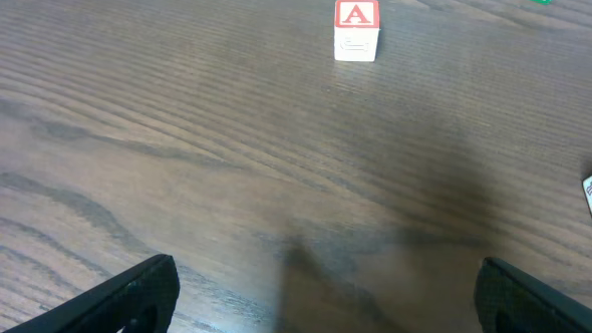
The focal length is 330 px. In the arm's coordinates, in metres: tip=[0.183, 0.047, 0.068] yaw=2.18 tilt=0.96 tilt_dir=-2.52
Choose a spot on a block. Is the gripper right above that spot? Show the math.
Block: pixel (356, 30)
Going straight down, the gripper lands at: (323, 300)
Error right in the picture: about 0.021 m
Error up in the picture: about 0.162 m
Picture right, in the arm's axes = (cos(yaw), sin(yaw)) = (cos(2.18), sin(2.18)) = (-0.572, 0.820)
Picture up, in the arm's axes = (-sin(yaw), cos(yaw)) = (-0.820, -0.572)
Move = error right * picture right + error up * picture up = 0.021 * (-0.572, 0.820) + 0.162 * (-0.820, -0.572) = (-0.145, -0.075) m
New position = tip + move = (0.183, 0.047) + (-0.145, -0.075) = (0.038, -0.028) m
Distance to move = sqrt((-0.145)^2 + (-0.075)^2) = 0.163 m
Lined up (within 0.02 m)? 0.163 >= 0.02, so no
